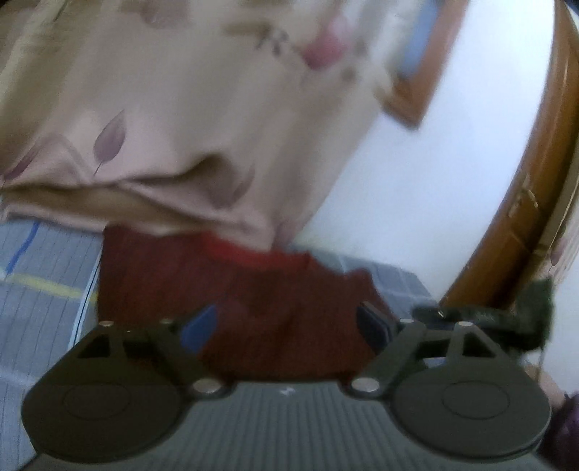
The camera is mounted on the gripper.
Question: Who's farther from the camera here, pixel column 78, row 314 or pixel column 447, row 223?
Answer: pixel column 447, row 223

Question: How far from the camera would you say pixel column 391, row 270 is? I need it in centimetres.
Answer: 65.9 centimetres

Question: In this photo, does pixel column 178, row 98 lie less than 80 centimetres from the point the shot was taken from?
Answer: yep

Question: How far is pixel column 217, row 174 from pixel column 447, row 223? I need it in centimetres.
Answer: 59.2 centimetres

